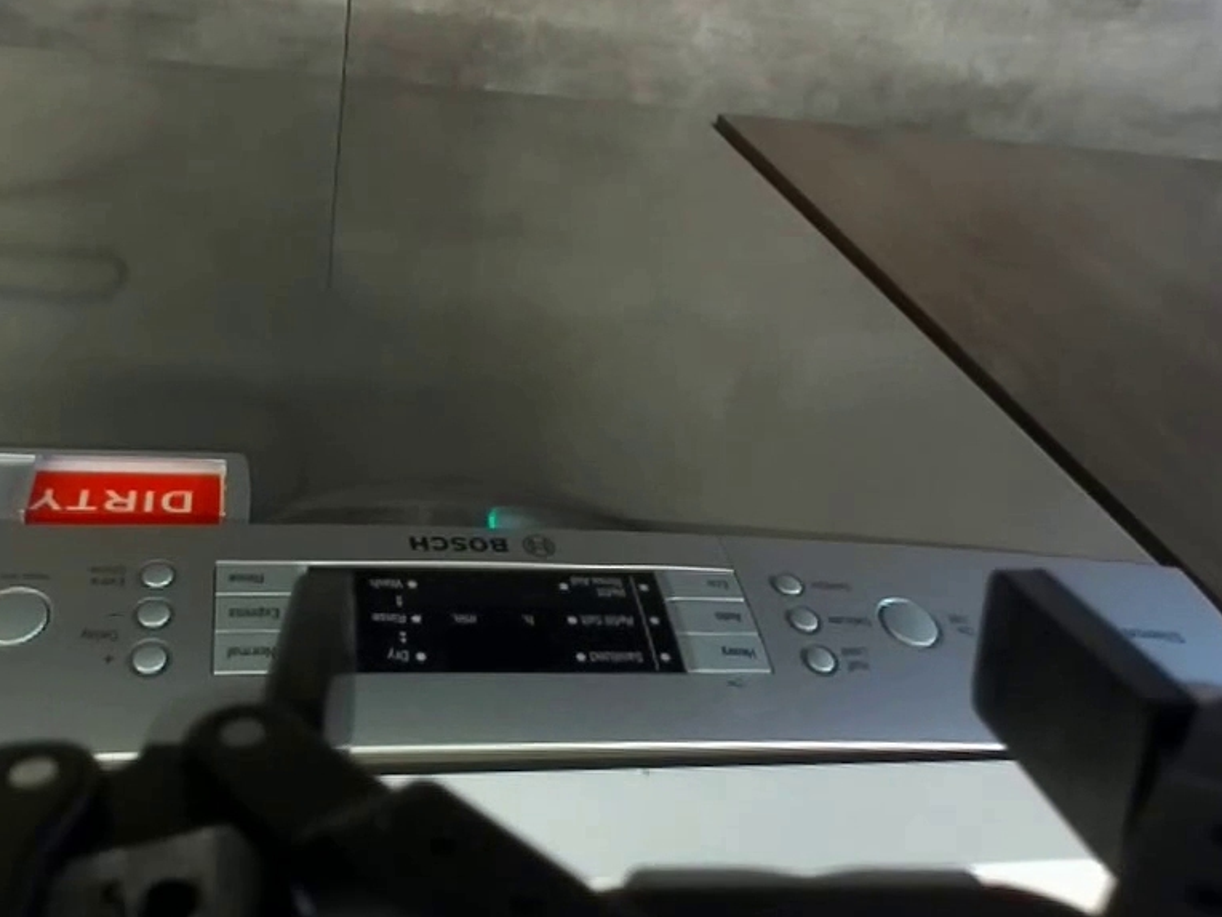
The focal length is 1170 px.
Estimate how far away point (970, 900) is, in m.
0.09
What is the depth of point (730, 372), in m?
0.58
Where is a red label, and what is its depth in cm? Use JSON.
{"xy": [79, 496], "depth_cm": 41.4}
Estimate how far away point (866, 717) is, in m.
0.37
